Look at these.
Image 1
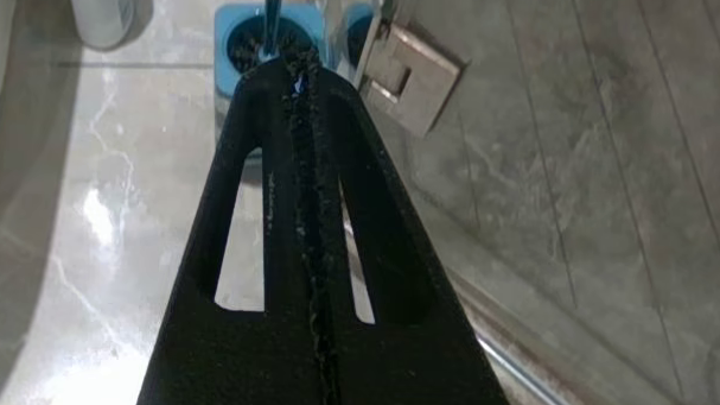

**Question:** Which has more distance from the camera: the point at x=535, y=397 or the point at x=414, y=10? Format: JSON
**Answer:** {"estimate": "point at x=535, y=397"}

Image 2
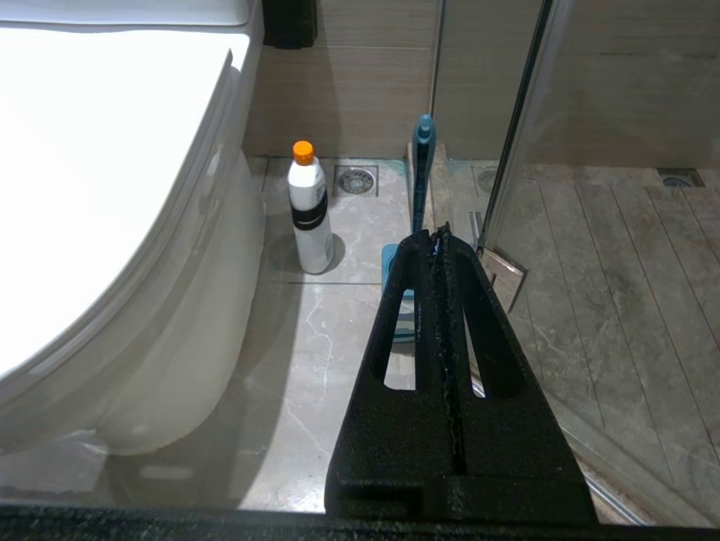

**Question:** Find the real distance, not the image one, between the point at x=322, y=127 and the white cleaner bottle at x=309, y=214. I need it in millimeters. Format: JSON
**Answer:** {"estimate_mm": 298}

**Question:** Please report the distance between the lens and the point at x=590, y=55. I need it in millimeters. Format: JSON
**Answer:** {"estimate_mm": 334}

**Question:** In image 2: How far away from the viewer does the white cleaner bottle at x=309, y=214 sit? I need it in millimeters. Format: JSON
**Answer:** {"estimate_mm": 769}

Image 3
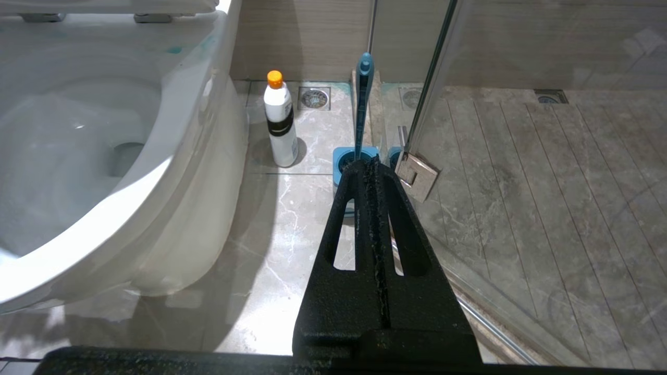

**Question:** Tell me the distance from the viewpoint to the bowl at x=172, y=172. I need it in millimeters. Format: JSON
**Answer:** {"estimate_mm": 411}

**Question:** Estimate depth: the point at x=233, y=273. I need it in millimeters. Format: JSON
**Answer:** {"estimate_mm": 710}

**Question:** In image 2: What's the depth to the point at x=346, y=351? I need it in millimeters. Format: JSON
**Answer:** {"estimate_mm": 791}

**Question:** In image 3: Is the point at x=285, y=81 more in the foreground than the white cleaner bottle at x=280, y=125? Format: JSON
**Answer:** {"estimate": false}

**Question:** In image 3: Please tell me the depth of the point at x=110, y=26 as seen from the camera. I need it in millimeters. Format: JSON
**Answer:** {"estimate_mm": 550}

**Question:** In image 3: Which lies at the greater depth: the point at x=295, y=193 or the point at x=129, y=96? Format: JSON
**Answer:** {"estimate": "point at x=295, y=193"}

